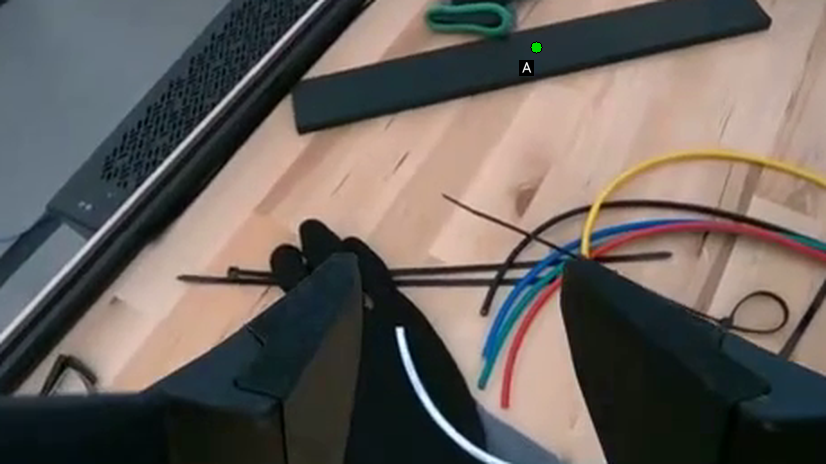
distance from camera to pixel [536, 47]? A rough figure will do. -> 486 mm
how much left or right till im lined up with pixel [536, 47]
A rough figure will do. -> 89 mm right
